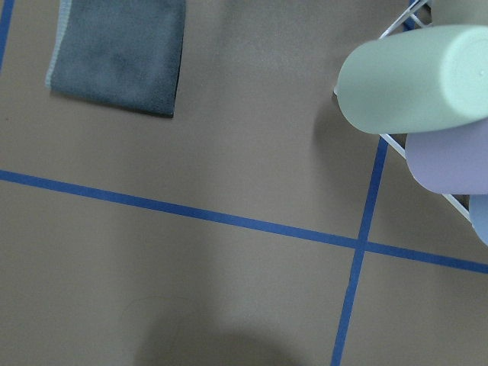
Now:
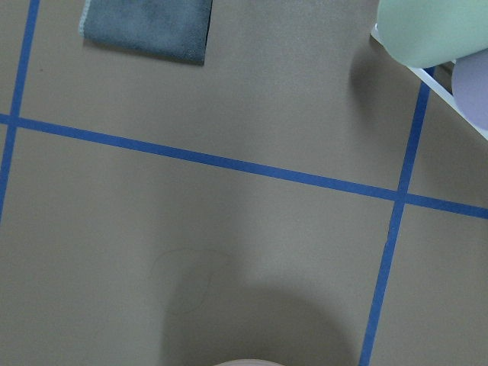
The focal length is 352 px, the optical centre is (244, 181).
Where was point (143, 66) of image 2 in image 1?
[112, 117]
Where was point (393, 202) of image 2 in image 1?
[353, 250]
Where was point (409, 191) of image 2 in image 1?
[368, 240]
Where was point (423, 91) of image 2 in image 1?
[381, 145]
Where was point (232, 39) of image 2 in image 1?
[201, 93]
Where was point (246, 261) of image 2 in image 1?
[215, 308]
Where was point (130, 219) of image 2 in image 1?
[98, 268]
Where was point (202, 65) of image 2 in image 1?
[171, 118]
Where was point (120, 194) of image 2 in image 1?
[88, 243]
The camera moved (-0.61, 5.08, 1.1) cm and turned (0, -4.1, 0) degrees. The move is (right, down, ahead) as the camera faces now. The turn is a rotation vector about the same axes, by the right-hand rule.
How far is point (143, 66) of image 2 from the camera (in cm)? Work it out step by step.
Same point in image 1: (112, 117)
Lens distortion: small
Corrected for the turn = (112, 117) rotated by (0, 4.1, 0) degrees = (140, 119)
Shift in y = 119 - 66 = 53 px
Pixels from centre = 119 - 181 = -62 px
Depth = (focal length · move down - pixels from centre · move ahead) / shift = (352 · 5.08 - (-62) · 1.1) / 53 = (1788.16 - (-68.2)) / 53 = 1856.36 / 53 = 35.0 cm
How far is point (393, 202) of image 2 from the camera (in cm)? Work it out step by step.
Same point in image 1: (353, 250)
Lens distortion: small
Corrected for the turn = (353, 250) rotated by (0, 4.1, 0) degrees = (381, 252)
Shift in y = 252 - 202 = 50 px
Pixels from centre = 252 - 181 = 71 px
Depth = (focal length · move down - pixels from centre · move ahead) / shift = (352 · 5.08 - 71 · 1.1) / 50 = (1788.16 - 78.1) / 50 = 1710.06 / 50 = 34.2 cm
